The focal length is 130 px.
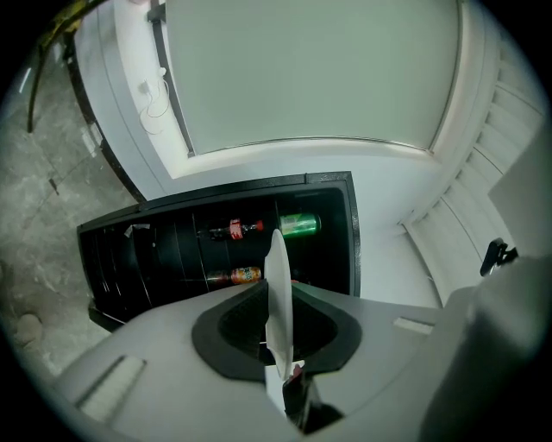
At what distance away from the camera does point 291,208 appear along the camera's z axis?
35.1 cm

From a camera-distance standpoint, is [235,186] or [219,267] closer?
[235,186]

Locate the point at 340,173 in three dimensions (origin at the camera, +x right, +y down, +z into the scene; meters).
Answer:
(0.135, -0.097, 0.253)

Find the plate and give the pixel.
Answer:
[278, 255]

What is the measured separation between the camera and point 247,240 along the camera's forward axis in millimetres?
501

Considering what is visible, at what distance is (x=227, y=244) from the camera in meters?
0.490

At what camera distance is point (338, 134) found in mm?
691

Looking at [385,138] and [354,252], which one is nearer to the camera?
[354,252]

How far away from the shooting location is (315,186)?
24.9 centimetres

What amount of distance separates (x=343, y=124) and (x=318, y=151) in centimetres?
27.8

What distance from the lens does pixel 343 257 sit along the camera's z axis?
27.3 centimetres

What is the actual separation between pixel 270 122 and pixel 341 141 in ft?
1.507

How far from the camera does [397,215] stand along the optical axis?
4.139 ft

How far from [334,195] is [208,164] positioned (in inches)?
25.63

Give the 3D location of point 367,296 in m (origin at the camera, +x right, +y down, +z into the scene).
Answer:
(0.923, 0.791, 1.044)

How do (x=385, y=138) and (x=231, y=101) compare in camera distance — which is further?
(x=385, y=138)

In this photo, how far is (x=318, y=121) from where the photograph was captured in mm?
623

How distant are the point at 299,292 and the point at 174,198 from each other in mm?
287
